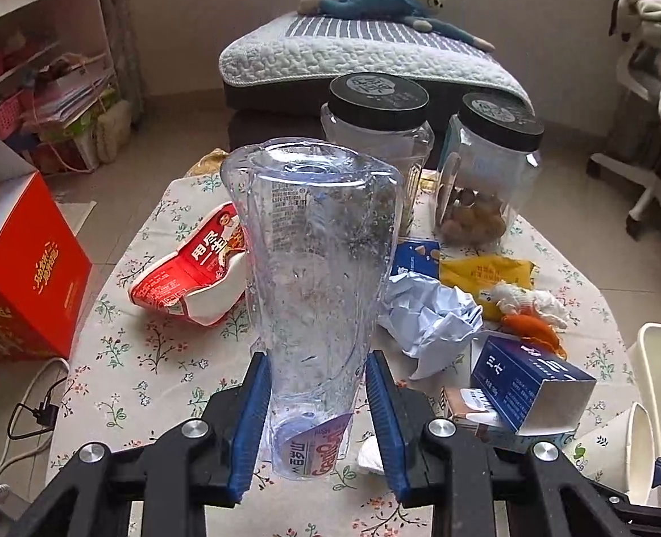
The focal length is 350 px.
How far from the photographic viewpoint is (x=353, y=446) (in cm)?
24.7

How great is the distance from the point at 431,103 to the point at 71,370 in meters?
0.639

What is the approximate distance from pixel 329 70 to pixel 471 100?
0.299 meters

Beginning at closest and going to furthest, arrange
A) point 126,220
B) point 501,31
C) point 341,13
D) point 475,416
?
point 475,416 < point 341,13 < point 126,220 < point 501,31

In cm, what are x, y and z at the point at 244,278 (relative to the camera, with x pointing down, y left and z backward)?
(0.9, 7.6, -30.1)

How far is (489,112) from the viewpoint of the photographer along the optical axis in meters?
0.292

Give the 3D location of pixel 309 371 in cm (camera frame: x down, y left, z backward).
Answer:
(3.4, 0.7, -11.2)

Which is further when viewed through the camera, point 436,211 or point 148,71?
point 148,71

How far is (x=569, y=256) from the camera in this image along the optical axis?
754 mm

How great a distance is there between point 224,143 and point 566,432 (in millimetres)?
1077

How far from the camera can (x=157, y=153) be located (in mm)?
975

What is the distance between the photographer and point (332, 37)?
1.768 ft

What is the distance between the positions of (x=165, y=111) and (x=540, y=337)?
52.96 inches

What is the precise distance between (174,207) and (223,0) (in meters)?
0.904

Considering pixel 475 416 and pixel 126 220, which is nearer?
pixel 475 416

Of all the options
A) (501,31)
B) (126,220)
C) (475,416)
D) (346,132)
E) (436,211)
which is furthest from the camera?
(501,31)

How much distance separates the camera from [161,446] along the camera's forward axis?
6.4cm

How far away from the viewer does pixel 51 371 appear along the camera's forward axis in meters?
0.504

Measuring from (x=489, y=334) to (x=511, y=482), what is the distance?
0.899 ft

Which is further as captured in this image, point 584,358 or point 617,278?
point 617,278

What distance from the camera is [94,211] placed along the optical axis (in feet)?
2.633

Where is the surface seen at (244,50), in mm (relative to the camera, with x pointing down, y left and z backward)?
(-399, 154, -537)

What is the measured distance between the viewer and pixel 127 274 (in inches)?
13.69
